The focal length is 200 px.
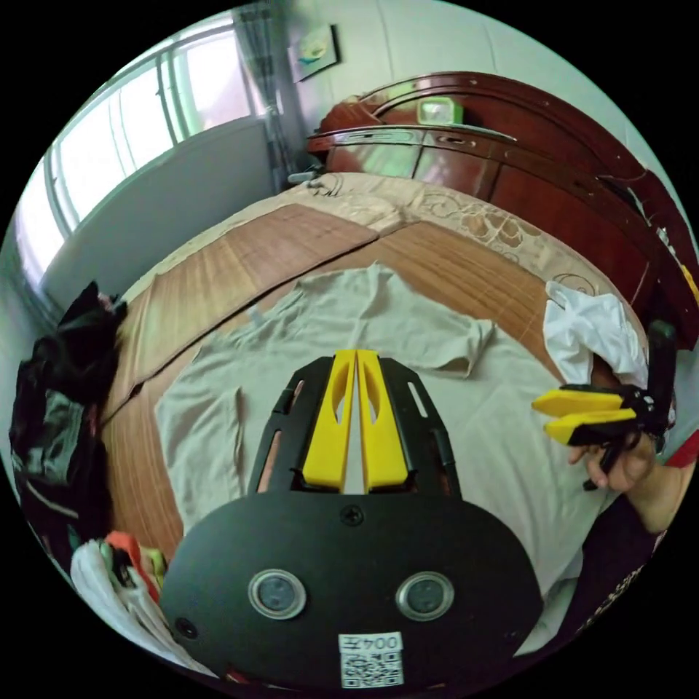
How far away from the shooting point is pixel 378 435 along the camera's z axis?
2.93 inches

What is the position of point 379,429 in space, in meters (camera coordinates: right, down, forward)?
(0.011, 0.029, 0.076)

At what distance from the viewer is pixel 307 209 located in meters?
0.80

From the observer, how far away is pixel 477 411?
0.867 ft

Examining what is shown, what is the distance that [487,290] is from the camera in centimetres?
40.3

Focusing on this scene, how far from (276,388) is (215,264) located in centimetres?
61.5

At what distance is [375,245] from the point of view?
0.54 meters

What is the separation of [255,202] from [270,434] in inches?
85.27

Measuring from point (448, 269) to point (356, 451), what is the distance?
1.501ft

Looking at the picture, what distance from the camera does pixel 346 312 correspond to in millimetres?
397

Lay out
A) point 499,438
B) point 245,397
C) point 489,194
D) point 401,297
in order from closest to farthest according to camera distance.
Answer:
point 499,438
point 245,397
point 401,297
point 489,194

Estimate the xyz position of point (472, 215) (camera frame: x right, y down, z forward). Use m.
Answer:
(0.417, -0.484, 0.540)

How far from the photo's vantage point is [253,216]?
34.18 inches

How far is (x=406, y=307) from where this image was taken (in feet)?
1.25

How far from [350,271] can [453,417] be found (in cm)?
37.2

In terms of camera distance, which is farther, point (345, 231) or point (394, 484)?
point (345, 231)

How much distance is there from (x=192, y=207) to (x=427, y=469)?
6.812 ft

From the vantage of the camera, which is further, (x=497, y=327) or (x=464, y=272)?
(x=464, y=272)

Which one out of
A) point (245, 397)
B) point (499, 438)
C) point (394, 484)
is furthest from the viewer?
point (245, 397)

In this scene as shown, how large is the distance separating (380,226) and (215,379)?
653 millimetres

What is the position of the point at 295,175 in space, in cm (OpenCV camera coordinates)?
(-44.9, -143.2, 121.5)

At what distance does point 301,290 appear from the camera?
436mm

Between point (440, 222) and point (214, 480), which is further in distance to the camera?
point (440, 222)
